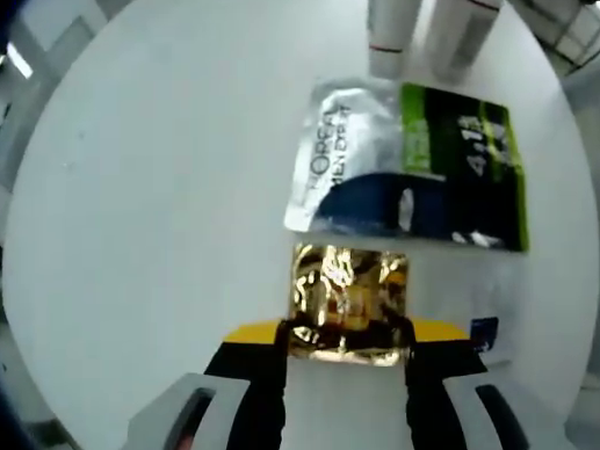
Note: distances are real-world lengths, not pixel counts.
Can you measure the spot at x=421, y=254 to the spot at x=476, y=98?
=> 0.140 metres.
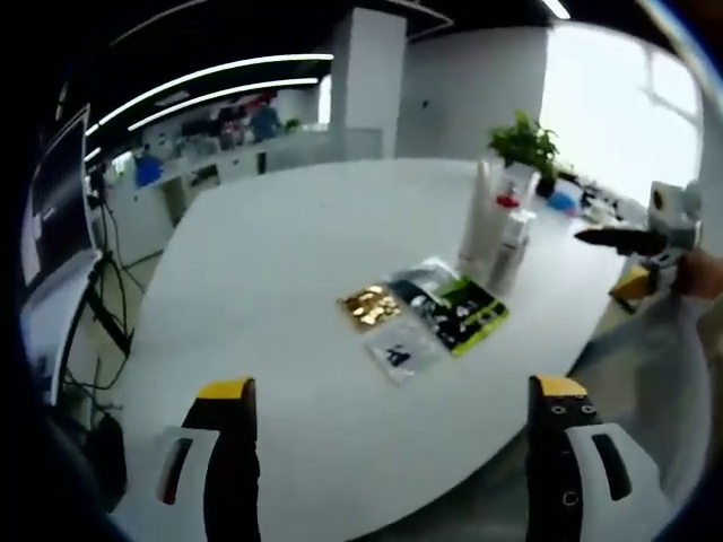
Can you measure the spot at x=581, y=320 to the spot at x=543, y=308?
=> 0.081 metres.
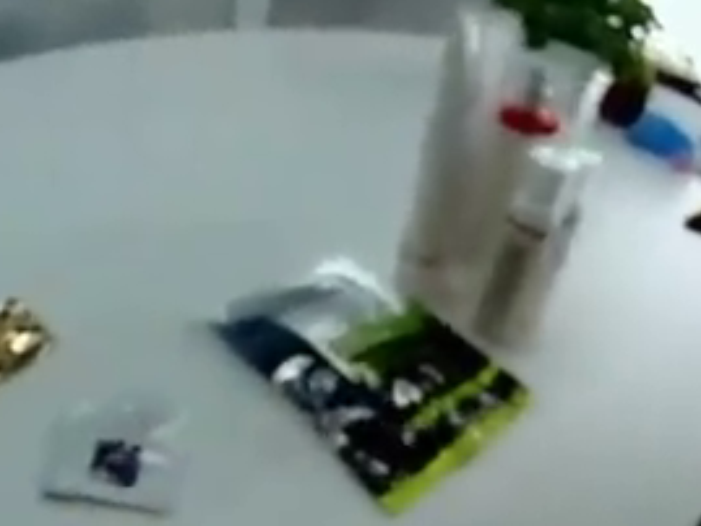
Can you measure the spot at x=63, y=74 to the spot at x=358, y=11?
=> 2.519 metres.
